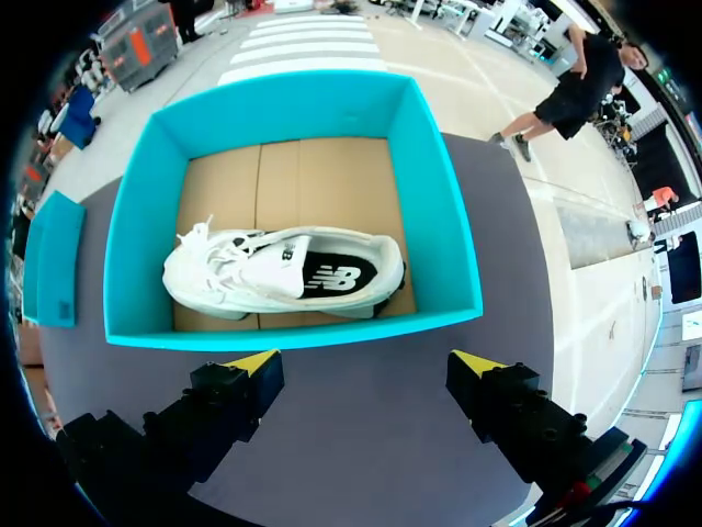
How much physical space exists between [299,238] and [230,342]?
0.342 ft

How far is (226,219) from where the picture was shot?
283 millimetres

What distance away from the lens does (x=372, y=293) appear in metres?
0.19

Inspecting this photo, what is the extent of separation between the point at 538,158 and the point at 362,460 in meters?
2.50

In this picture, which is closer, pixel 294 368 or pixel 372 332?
pixel 372 332

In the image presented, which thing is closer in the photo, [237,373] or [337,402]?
[237,373]

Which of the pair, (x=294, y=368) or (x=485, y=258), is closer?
(x=294, y=368)

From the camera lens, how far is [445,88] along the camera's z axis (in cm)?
152.2

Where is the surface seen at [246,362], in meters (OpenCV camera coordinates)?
(-0.054, 0.042, 0.088)

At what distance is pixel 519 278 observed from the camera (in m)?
0.35

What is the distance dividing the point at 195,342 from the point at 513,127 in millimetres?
2051

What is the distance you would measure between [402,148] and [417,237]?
132 millimetres

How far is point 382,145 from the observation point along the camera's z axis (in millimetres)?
341

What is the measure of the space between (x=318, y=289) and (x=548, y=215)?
202.5 centimetres

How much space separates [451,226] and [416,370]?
0.658 feet

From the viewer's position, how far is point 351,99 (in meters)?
0.25

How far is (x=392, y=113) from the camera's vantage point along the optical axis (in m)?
0.29

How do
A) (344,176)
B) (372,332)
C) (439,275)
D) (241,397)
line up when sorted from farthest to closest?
1. (344,176)
2. (439,275)
3. (372,332)
4. (241,397)

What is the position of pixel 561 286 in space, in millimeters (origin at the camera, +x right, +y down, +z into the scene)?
(1533, 125, 1341)

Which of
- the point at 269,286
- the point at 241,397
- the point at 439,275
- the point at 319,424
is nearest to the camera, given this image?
the point at 241,397

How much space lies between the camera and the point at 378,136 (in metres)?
0.34

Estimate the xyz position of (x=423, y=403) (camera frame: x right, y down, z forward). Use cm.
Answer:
(8.3, 19.2, 28.6)

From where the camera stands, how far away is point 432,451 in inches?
10.73
